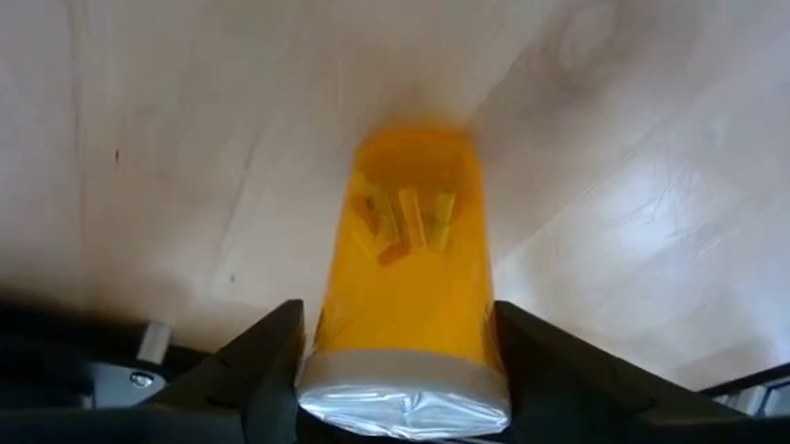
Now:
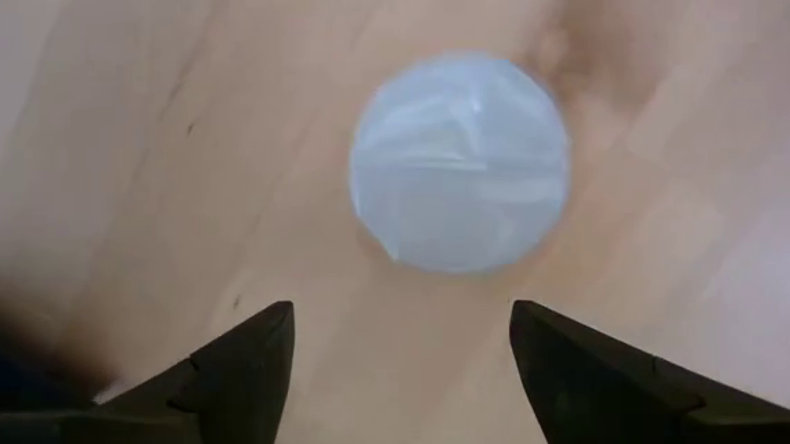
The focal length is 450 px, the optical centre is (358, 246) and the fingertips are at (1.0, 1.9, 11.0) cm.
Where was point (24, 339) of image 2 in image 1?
[58, 310]
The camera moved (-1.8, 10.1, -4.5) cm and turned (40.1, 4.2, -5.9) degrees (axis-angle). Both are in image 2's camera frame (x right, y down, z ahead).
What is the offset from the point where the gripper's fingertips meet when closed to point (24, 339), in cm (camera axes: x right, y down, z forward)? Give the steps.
In image 1: (58, 310)
Lens distortion: small
With the camera's turn undone = (58, 310) rotated by (-40.1, -4.2, 5.9) degrees = (-178, 709)
Parallax in y = 709 − 339 = 370 px
Pixels from centre = 709 − 246 = 463 px
Depth = (focal length × move down − pixels from centre × move ahead) / parallax = (450 × 10.1 − 463 × (-4.5)) / 370 = (4545 − (-2083.5)) / 370 = 6628.5 / 370 = 17.9 cm
Right of the camera ≈ -13.5 cm
Down from the camera ≈ 3.8 cm
Offset = (right, down, depth) − fingertips = (-13.5, 3.8, 17.9) − (1.0, 1.9, 11.0) = (-14.5, 1.9, 6.9) cm
Is that point where the fingertips would close? no
